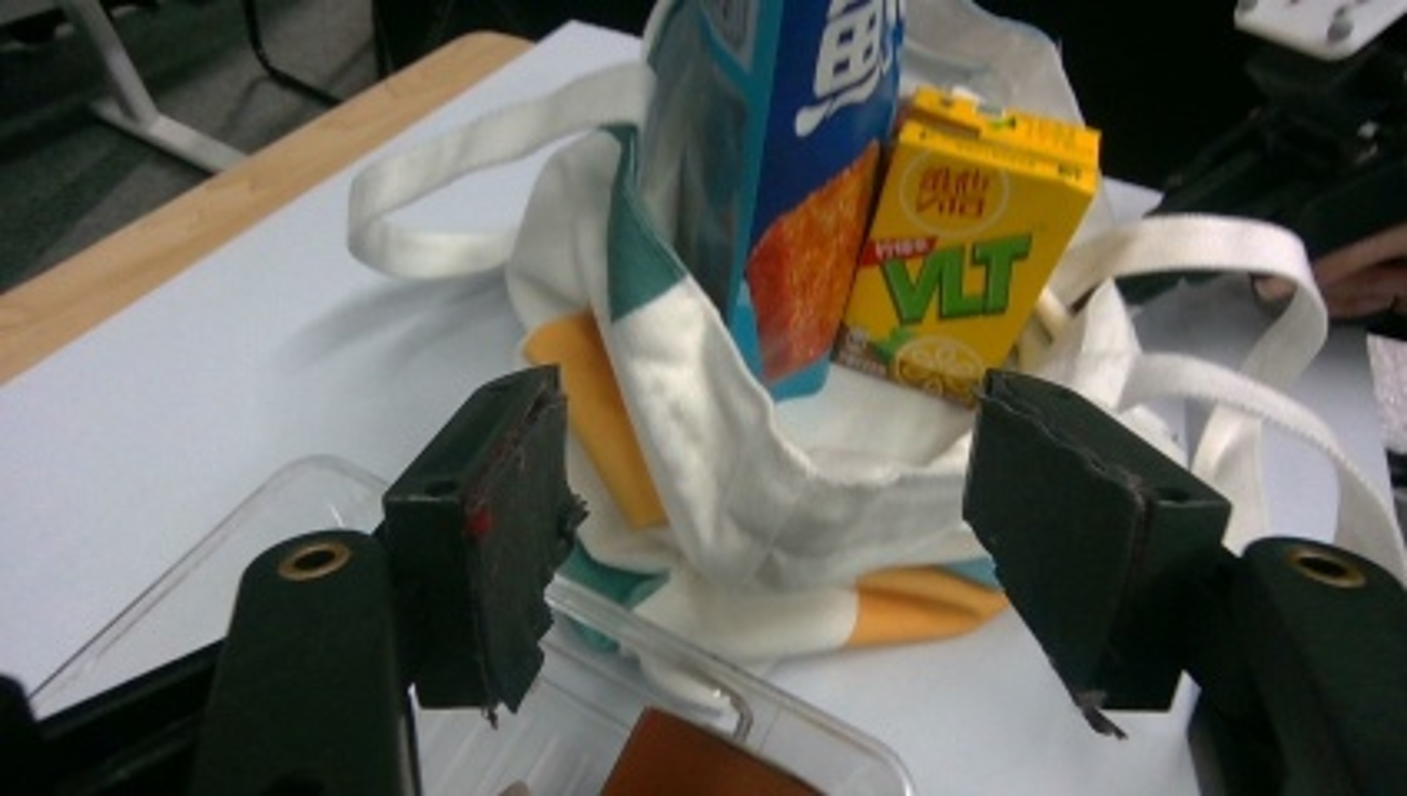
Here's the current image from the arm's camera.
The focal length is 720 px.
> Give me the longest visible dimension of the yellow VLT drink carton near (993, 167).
The estimate for the length of the yellow VLT drink carton near (993, 167) is 10.7 cm.
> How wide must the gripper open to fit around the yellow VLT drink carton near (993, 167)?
The yellow VLT drink carton near (993, 167) has a width of 6.1 cm.
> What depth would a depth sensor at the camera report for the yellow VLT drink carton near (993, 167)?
The yellow VLT drink carton near (993, 167) is at a depth of 22.5 cm.
